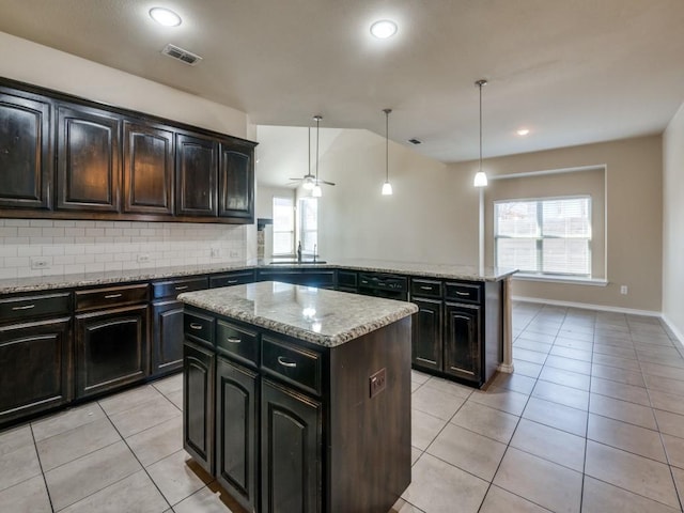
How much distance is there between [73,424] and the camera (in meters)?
2.17

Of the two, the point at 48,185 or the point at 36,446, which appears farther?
the point at 48,185

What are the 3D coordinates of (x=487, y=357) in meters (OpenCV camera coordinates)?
(1.21, 0.84, 2.70)

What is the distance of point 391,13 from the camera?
82.8 inches

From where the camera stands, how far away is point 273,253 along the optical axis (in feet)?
28.8

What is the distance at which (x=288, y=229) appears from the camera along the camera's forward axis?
906 centimetres

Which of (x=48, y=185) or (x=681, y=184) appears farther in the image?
(x=681, y=184)

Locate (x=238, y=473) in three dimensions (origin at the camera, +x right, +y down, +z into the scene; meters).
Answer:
(-0.46, 0.98, 1.46)

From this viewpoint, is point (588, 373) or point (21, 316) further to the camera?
point (588, 373)

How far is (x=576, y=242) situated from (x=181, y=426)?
6255 mm

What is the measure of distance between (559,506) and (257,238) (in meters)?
3.86

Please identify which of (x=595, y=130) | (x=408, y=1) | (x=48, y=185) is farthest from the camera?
(x=595, y=130)

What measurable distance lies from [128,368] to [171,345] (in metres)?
0.34

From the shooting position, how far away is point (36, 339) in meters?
2.16

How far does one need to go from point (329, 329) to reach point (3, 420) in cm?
243

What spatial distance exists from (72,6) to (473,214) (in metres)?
5.98

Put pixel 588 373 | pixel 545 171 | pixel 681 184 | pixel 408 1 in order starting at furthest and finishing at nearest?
pixel 545 171, pixel 681 184, pixel 588 373, pixel 408 1

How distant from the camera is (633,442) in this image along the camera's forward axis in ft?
6.48

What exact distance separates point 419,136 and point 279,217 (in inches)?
199

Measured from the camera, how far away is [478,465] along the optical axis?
180cm

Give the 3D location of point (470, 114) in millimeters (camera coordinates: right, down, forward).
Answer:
(1547, -1701, 3898)

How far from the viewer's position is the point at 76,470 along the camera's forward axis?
1751mm

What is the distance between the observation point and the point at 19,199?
2268 millimetres
